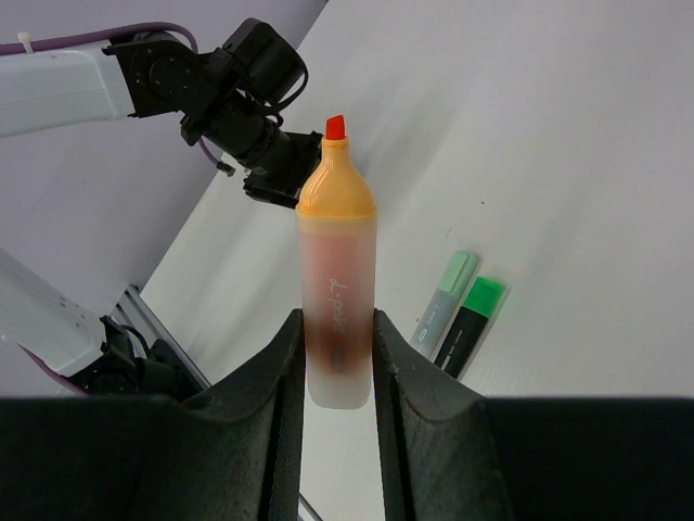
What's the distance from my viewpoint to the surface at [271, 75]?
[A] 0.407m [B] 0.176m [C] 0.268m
[A] 0.407m
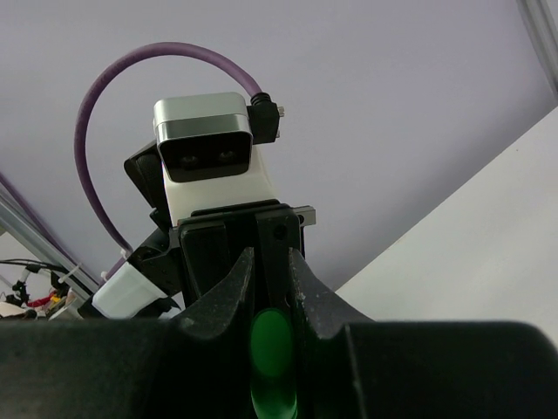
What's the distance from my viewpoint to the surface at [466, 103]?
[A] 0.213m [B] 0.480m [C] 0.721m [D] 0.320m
[C] 0.721m
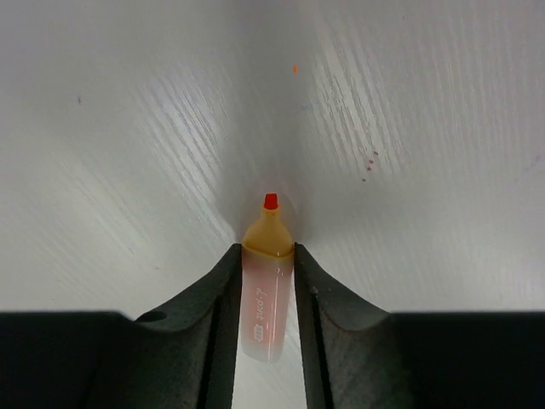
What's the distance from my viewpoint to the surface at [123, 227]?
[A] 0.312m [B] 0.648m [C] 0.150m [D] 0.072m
[C] 0.150m
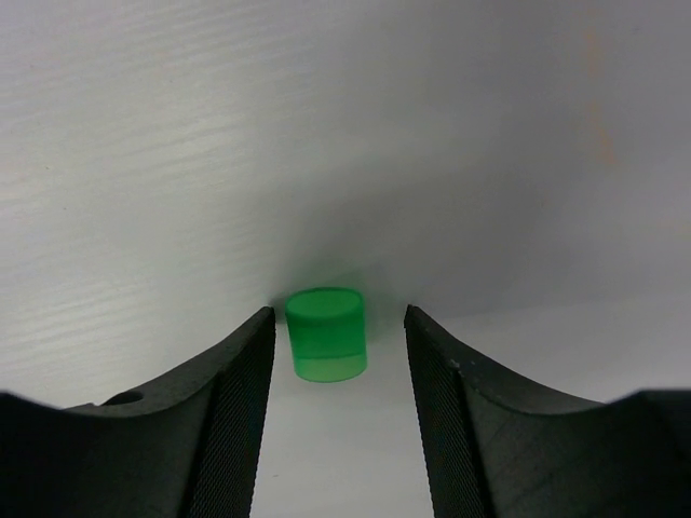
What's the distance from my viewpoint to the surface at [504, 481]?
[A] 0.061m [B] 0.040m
[A] 0.061m
